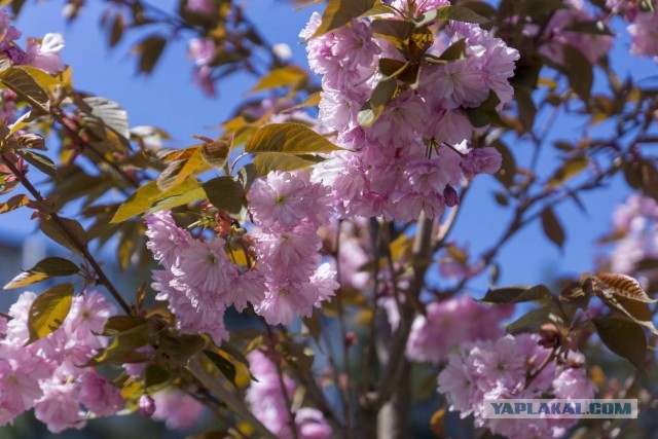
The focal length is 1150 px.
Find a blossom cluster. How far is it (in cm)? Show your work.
Pixel: (291, 244)
Edges: (287, 173), (291, 321)
Apparent size = √((291 − 287)² + (321 − 173)²) = 148 px
True size ≈ 10.9 cm
Depth = focal length × true size ÷ apparent size = 1150 × 10.9 ÷ 148 = 84.7 cm
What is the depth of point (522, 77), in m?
1.034
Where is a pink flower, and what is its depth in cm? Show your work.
Pixel: (205, 267)
Edges: (173, 266), (236, 271)
Apparent size = √((236 − 173)² + (271 − 266)²) = 63 px
True size ≈ 4.6 cm
Depth = focal length × true size ÷ apparent size = 1150 × 4.6 ÷ 63 = 84.0 cm
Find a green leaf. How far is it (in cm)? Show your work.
Pixel: (288, 140)
Edges: (249, 139), (341, 148)
Apparent size = √((341 − 249)² + (148 − 139)²) = 92 px
True size ≈ 6.7 cm
Depth = focal length × true size ÷ apparent size = 1150 × 6.7 ÷ 92 = 83.8 cm
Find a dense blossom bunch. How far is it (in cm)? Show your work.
Pixel: (405, 120)
Edges: (354, 215), (454, 24)
Apparent size = √((454 − 354)² + (215 − 24)²) = 216 px
True size ≈ 15.5 cm
Depth = focal length × true size ÷ apparent size = 1150 × 15.5 ÷ 216 = 82.5 cm
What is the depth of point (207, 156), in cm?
80.8
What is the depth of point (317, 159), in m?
0.833
